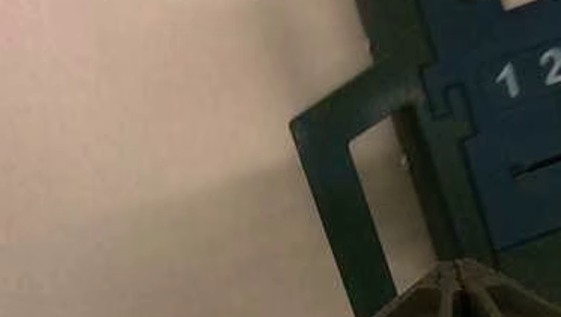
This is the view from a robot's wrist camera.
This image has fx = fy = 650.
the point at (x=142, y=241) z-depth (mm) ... 295
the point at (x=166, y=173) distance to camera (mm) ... 291
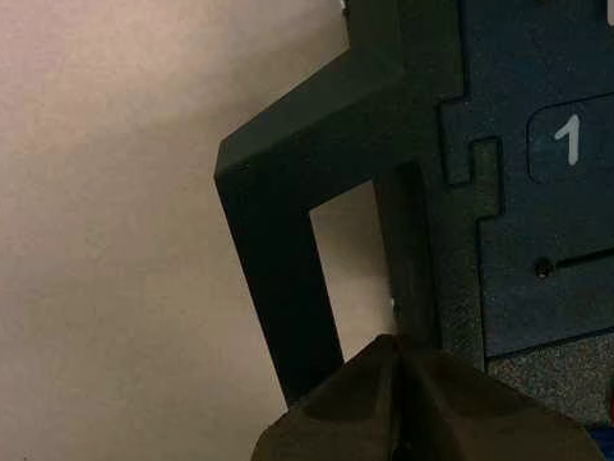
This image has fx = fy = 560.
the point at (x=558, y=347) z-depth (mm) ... 128
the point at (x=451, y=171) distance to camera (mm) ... 106
